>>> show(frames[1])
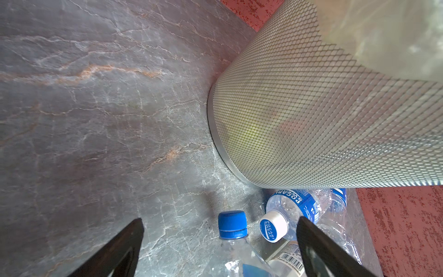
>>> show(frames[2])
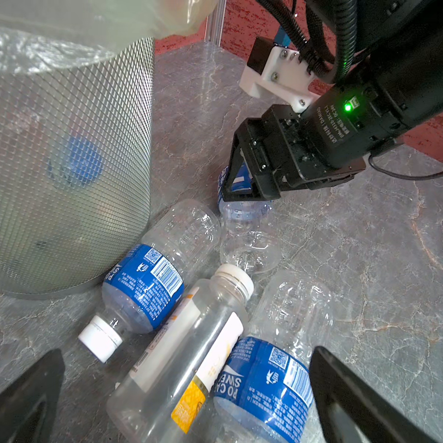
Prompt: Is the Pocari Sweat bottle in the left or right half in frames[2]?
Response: left

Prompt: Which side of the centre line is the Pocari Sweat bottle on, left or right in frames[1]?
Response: right

